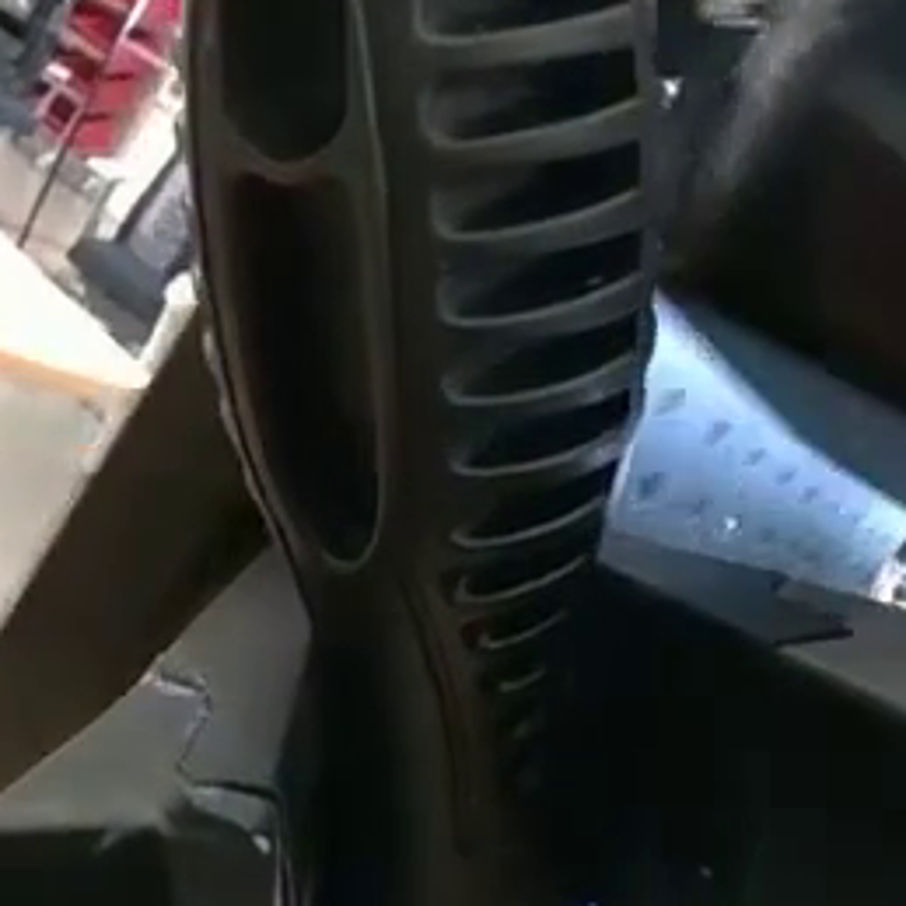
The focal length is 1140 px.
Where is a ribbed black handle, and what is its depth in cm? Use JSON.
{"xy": [418, 19], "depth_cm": 6.2}
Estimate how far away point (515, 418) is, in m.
0.070
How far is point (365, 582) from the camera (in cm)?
7.5
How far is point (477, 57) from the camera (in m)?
0.063
